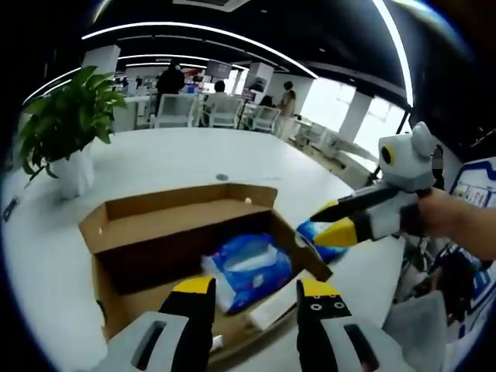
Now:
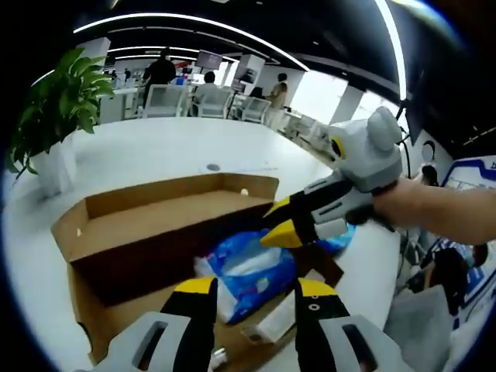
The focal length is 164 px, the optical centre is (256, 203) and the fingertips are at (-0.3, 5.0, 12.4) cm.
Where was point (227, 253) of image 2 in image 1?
[229, 252]
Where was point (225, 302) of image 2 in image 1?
[224, 294]
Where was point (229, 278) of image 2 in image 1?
[229, 273]
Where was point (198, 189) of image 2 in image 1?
[207, 197]
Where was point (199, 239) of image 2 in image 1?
[206, 239]
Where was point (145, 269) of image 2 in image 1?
[158, 262]
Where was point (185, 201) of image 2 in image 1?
[195, 207]
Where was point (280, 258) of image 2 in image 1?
[276, 259]
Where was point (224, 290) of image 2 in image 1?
[224, 284]
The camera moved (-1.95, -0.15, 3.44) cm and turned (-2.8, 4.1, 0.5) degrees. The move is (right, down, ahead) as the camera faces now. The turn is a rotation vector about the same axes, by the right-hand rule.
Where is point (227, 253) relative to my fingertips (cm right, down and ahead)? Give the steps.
In image 1: (229, 252)
Lens distortion: small
Corrected for the turn = (229, 252) rotated by (2.8, -4.1, -0.5) degrees = (218, 244)
Disparity in x = 218 − 227 = -9 px, too small to triangulate
Depth by eye ≈ 19.9 cm
Right of the camera ≈ -3.6 cm
Down from the camera ≈ 6.3 cm
From the fingertips = (right, down, depth) − fingertips = (-3.6, 6.3, 19.9) − (-0.3, 5.0, 12.4) = (-3.3, 1.3, 7.5) cm
Is that point where the fingertips would close? no
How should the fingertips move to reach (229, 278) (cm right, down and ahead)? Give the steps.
In image 1: (229, 273)
Lens distortion: small
Corrected for the turn = (229, 273) rotated by (2.8, -4.1, -0.5) degrees = (218, 265)
Disparity in y = 265 − 278 = -13 px
Pixels from centre = 265 − 203 = 62 px
Depth = (focal length × move down − pixels from centre × move ahead) / disparity = (164 × (-0.15) − 62 × 3.44) / (-13) = (-24.6 − 213.28) / (-13) = -237.88 / (-13) = 18.3 cm
Right of the camera ≈ -3.3 cm
Down from the camera ≈ 9.1 cm
From the fingertips = (right, down, depth) − fingertips = (-3.3, 9.1, 18.3) − (-0.3, 5.0, 12.4) = (-3.0, 4.1, 5.9) cm
Is that point where the fingertips would close? no
